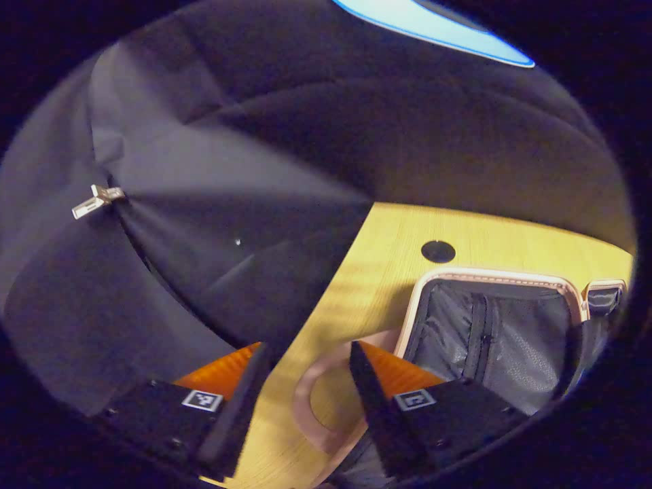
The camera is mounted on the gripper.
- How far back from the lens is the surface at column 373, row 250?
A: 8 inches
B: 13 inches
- B
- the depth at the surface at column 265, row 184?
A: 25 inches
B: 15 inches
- B
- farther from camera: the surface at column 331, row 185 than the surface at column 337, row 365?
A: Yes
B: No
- A
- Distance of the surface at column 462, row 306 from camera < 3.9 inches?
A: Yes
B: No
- B
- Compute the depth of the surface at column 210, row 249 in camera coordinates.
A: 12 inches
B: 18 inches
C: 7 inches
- B
